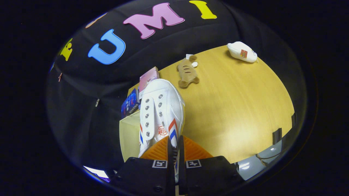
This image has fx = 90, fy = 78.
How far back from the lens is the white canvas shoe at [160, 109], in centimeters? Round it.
approx. 15 centimeters
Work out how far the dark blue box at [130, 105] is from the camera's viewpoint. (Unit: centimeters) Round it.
approx. 61 centimeters
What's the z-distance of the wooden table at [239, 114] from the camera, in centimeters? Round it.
approx. 31 centimeters
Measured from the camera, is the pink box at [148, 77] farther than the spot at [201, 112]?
yes
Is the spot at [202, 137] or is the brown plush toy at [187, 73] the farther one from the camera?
the brown plush toy at [187, 73]
